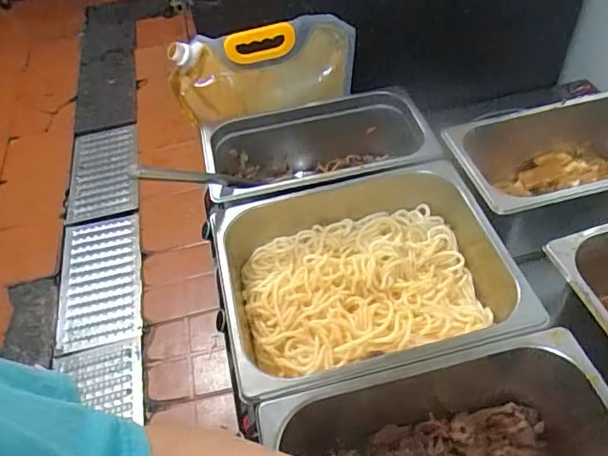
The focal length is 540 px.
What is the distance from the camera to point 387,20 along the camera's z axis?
95.1cm

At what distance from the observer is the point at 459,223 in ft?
2.346

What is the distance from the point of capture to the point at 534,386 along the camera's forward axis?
0.577 meters

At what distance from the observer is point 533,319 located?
0.544 meters

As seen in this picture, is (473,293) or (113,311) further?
(113,311)

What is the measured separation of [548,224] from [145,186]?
1.889 meters

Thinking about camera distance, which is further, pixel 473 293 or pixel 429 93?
pixel 429 93

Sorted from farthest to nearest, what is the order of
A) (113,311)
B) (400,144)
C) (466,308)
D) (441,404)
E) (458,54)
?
1. (113,311)
2. (458,54)
3. (400,144)
4. (466,308)
5. (441,404)

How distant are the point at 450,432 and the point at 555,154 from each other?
0.469m

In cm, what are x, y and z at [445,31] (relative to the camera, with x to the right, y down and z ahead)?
(25.8, -35.9, 98.0)

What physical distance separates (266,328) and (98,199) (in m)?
1.967

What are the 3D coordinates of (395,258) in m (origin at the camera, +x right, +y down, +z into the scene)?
(0.117, 0.039, 0.683)

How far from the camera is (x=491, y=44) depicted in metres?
1.003

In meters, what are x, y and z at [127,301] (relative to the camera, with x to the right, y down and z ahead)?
(-0.655, 0.271, 1.997)

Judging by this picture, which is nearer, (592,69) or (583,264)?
(583,264)

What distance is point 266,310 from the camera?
0.647 m

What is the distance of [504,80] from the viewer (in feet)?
3.447

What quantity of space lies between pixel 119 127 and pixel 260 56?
2181 millimetres

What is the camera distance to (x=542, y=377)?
1.872 ft

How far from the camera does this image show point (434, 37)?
3.254 ft

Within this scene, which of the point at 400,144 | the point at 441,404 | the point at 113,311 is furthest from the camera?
the point at 113,311

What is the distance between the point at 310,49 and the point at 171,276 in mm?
1395

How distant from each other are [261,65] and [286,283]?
35.1 centimetres
